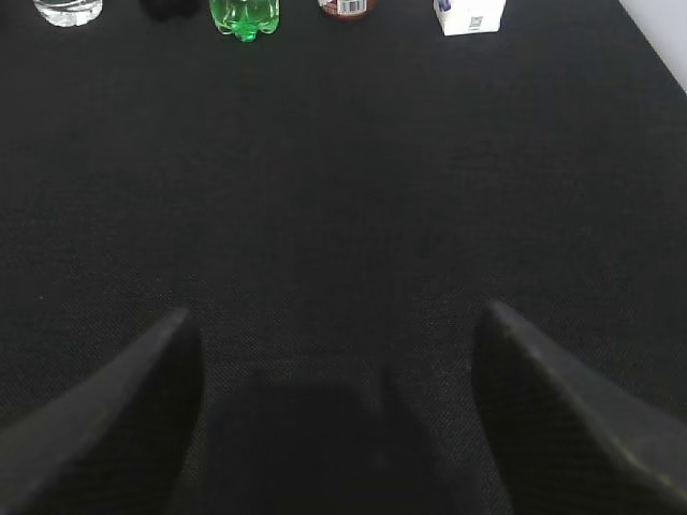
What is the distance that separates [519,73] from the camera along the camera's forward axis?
419 millimetres

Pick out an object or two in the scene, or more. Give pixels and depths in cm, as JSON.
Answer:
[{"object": "white carton", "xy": [471, 15], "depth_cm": 44.5}]

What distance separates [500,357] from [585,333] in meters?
0.207

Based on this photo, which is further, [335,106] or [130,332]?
[335,106]

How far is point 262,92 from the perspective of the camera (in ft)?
1.349

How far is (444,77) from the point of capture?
1.372ft

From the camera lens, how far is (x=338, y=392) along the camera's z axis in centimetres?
26.8

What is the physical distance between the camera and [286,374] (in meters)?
0.274

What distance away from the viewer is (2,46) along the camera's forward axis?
17.88 inches

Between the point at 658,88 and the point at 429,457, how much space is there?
0.334 meters

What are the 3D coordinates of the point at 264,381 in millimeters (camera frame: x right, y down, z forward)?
(-42, 74, 271)

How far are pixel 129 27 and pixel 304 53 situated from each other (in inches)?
6.35

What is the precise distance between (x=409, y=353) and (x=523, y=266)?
0.293 ft

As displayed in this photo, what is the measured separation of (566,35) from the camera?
448mm

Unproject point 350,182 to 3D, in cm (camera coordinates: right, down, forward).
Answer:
(0.3, -3.7, 35.3)

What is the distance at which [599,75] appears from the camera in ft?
1.364
